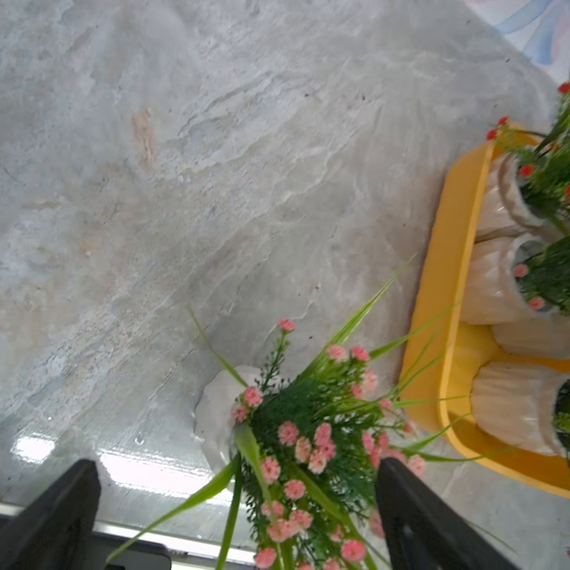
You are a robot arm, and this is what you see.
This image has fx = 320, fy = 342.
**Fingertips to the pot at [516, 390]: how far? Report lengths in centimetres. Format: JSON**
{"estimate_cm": 40.3}

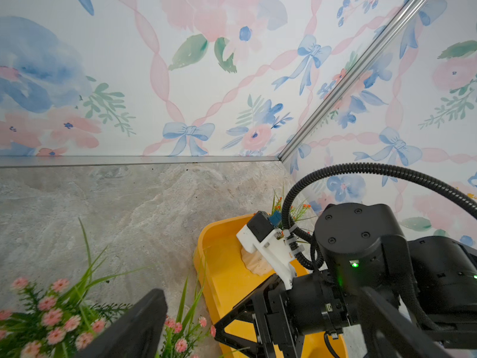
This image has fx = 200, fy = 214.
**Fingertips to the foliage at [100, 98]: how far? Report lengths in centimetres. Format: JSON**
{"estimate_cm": 44.0}

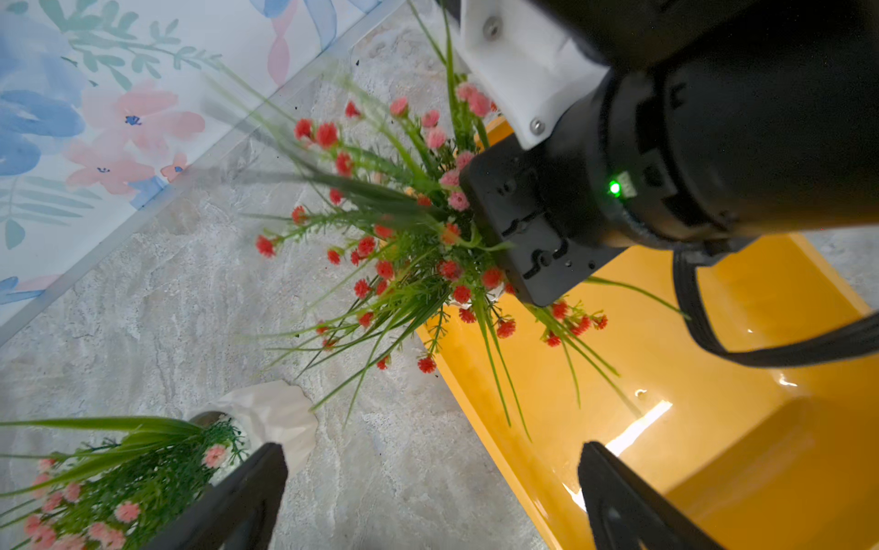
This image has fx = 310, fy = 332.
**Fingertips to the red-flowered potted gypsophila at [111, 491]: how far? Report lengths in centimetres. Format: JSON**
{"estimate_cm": 19.5}

